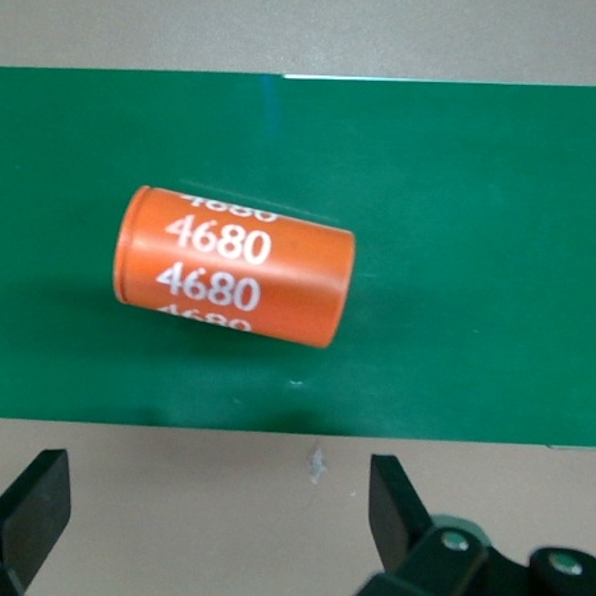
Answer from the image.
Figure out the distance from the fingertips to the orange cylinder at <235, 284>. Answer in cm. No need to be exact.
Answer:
~6 centimetres
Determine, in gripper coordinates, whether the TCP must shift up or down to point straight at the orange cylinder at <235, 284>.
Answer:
up
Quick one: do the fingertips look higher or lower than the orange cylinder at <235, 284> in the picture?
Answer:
lower
